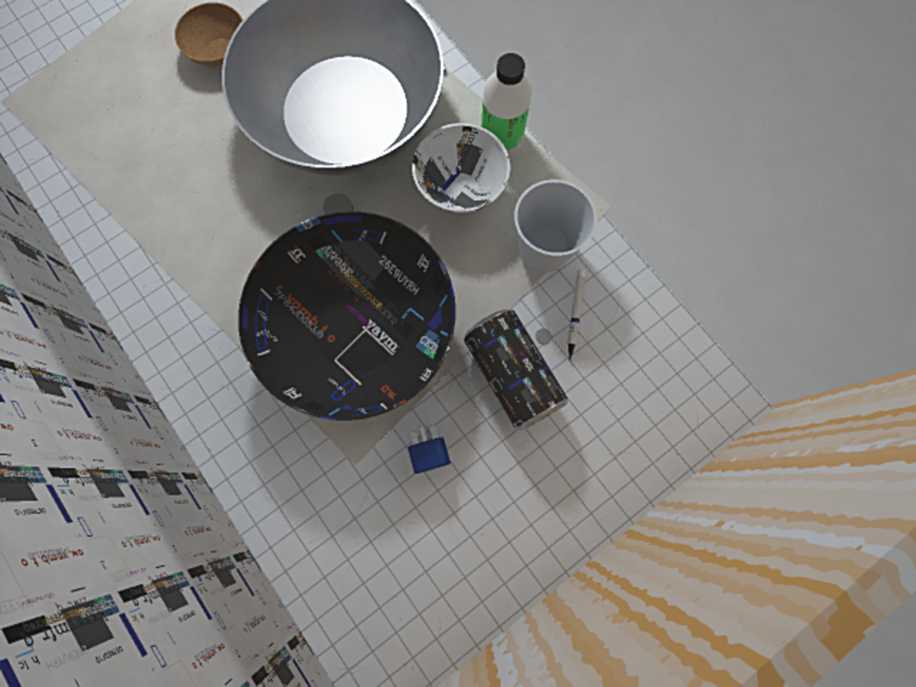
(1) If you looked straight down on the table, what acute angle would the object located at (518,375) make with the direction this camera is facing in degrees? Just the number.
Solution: 30
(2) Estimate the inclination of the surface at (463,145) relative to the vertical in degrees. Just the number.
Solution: 30
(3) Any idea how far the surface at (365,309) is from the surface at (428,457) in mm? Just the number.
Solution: 192
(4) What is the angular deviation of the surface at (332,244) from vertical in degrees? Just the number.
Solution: 41
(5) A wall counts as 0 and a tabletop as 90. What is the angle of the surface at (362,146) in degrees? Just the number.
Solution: 90
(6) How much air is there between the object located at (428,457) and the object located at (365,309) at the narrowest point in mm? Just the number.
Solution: 36
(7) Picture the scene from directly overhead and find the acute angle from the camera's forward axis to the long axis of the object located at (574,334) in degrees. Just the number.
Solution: 10
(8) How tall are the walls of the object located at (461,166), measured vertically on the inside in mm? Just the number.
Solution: 54
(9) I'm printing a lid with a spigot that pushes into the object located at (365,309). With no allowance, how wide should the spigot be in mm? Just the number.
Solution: 225
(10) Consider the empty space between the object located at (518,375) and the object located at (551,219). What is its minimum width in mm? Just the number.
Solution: 63
